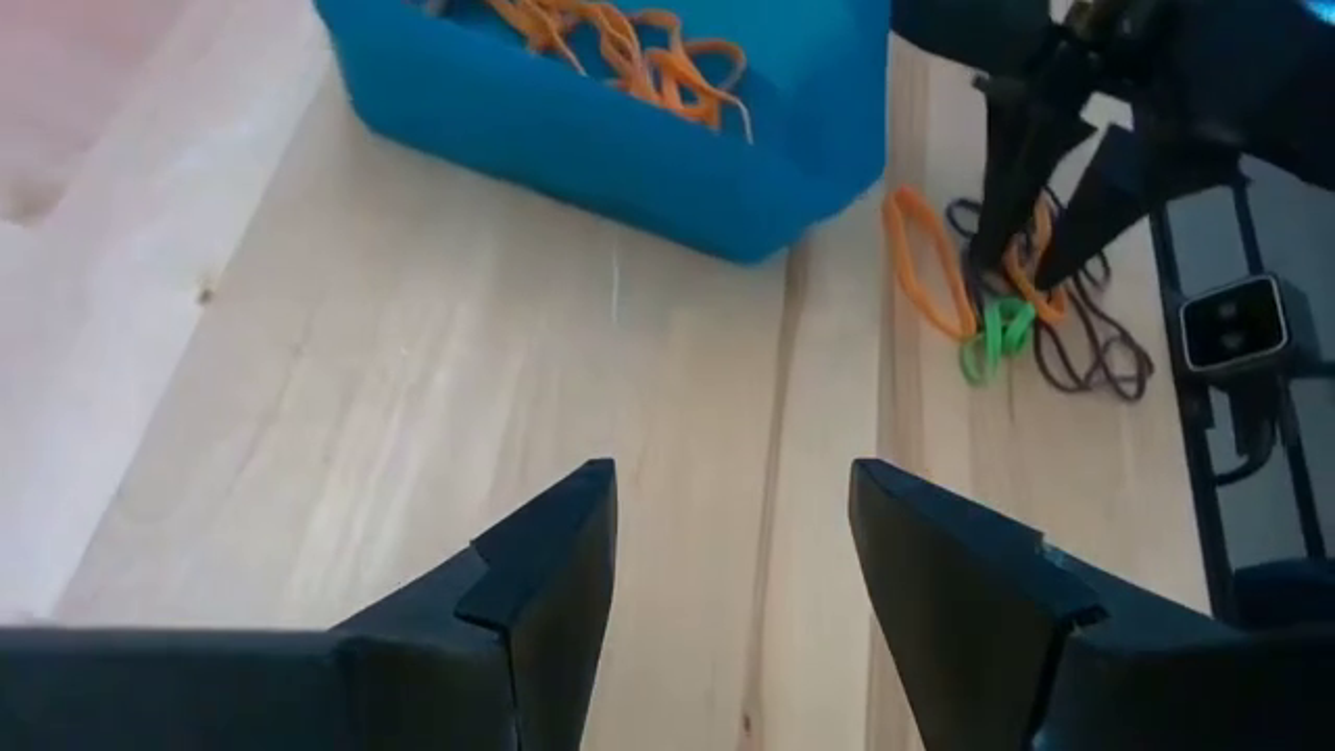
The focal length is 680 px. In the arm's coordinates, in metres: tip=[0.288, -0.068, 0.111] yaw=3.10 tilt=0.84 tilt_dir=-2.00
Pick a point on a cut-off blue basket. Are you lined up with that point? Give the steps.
Cut-off blue basket: at (489, 105)
Spot straight below the gripper: (561, 584)
Gap right in the image: about -0.044 m
Gap up in the image: about 0.136 m
Image right, in the arm's axes = (cos(yaw), sin(yaw)) = (cos(3.10), sin(3.10)) = (-0.999, 0.042)
Image up, in the arm's axes = (-sin(yaw), cos(yaw)) = (-0.042, -0.999)
Move = gap right * image right + gap up * image up = -0.044 * (-0.999, 0.042) + 0.136 * (-0.042, -0.999) = (0.038, -0.138) m
Goal = tip + move = (0.288, -0.068) + (0.038, -0.138) = (0.326, -0.206) m
Distance to move = sqrt(0.038^2 + (-0.138)^2) = 0.143 m
Lined up (within 0.02 m)? 0.143 >= 0.02, so no
